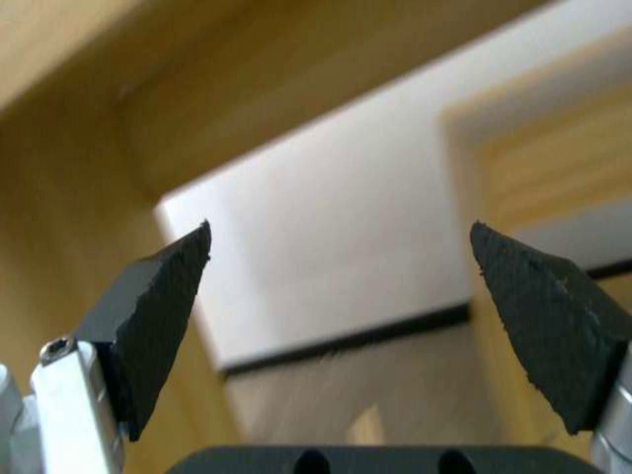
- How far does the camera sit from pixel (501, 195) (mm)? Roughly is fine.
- Judging by eye, pixel (501, 195) is 390 millimetres from the camera.
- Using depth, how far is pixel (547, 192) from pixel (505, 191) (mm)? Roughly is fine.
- The direct distance between pixel (547, 192) and pixel (505, 191) works out to 46 millimetres.
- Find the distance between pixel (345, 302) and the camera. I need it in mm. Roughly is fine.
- Pixel (345, 302) appears at a camera distance of 1005 millimetres.
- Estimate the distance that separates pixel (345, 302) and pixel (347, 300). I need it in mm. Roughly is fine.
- A string stretched from pixel (345, 302) to pixel (347, 300) would measure 7 millimetres.
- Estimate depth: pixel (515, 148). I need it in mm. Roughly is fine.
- The image puts pixel (515, 148) at a depth of 375 millimetres.
